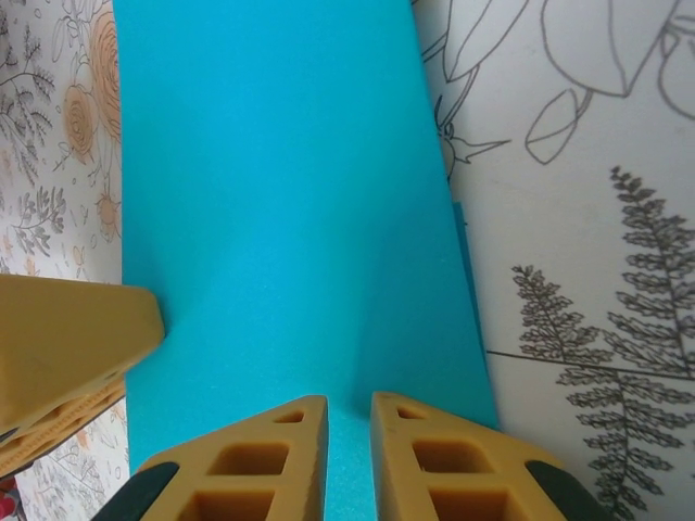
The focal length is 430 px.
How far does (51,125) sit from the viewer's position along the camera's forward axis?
0.187 meters

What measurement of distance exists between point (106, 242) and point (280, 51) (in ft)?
0.413

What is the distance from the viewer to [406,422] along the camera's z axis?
76 millimetres

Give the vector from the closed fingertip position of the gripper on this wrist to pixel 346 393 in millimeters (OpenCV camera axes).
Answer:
(-1, -4, 3)

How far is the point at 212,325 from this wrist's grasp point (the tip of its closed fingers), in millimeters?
53

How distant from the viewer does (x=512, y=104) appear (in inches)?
2.50

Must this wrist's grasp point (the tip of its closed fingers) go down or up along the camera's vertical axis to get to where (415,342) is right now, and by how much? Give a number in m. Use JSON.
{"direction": "up", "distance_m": 0.018}

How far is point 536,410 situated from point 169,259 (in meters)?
0.110

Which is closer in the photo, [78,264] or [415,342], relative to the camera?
[415,342]

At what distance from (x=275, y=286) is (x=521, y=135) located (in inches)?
2.55

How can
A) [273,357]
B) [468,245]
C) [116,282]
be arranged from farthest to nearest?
[116,282], [273,357], [468,245]

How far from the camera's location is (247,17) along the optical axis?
93 mm

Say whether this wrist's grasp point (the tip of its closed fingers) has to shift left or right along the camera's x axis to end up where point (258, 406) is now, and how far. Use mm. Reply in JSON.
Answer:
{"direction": "left", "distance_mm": 25}

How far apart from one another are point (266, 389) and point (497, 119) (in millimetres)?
87

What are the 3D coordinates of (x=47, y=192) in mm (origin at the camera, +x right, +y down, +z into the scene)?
(-150, -33, 211)

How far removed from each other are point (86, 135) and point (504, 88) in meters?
0.163

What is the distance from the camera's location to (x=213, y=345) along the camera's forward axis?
0.126m

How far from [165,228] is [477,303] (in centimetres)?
9.9

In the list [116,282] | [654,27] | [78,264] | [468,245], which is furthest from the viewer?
[78,264]

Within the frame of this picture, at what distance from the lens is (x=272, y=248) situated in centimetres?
10.2

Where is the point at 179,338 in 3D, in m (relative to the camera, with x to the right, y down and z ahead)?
(-0.053, 0.025, 0.135)

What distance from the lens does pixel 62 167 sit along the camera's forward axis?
0.621 feet

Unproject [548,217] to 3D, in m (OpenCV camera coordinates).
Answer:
(0.030, -0.006, 0.063)

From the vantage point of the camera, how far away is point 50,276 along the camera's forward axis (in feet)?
0.777

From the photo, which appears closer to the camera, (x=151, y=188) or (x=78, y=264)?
(x=151, y=188)

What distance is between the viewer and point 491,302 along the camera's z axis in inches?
2.84
